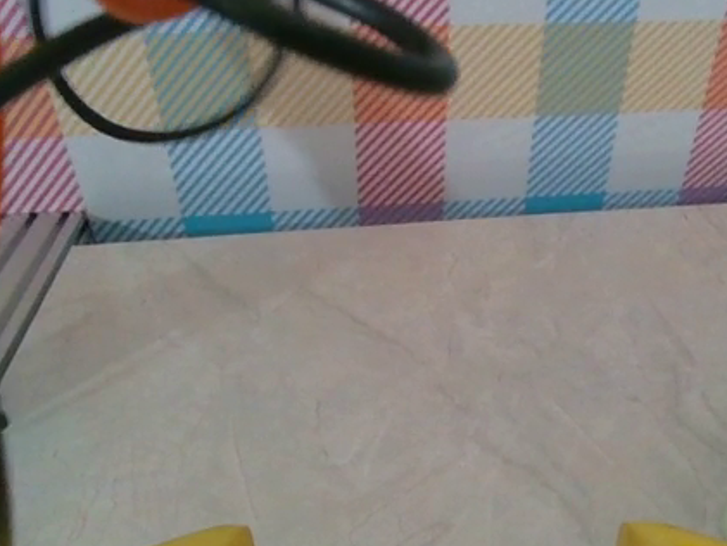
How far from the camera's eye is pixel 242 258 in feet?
1.95

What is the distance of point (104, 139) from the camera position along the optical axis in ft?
2.09

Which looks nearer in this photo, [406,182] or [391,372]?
[391,372]

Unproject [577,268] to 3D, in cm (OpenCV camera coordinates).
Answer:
(18.1, -0.4, 55.8)

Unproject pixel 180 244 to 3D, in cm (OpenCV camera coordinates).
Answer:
(-15.9, -2.4, 61.6)

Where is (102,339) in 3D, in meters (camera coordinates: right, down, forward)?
(-0.187, 0.049, 0.507)

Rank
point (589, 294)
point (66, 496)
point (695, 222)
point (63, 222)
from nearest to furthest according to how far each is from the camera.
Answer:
point (66, 496)
point (589, 294)
point (695, 222)
point (63, 222)

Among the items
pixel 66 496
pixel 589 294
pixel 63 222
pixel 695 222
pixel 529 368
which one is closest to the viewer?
pixel 66 496

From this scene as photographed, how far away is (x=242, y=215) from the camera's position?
68.9 cm

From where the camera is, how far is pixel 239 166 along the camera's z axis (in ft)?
2.17

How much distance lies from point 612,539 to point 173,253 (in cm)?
42.6

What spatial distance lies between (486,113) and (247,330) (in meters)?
0.31

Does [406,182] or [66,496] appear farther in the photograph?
[406,182]

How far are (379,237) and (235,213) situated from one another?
160 millimetres

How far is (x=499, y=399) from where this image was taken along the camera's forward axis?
432 mm

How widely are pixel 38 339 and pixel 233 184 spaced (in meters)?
0.24

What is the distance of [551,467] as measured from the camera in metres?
0.38

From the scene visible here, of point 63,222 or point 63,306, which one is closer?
point 63,306

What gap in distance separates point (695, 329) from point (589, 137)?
25.8 centimetres

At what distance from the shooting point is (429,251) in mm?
592

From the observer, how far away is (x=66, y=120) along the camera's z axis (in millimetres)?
626

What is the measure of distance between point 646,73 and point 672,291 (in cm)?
23.5

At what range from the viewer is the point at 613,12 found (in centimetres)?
60.3
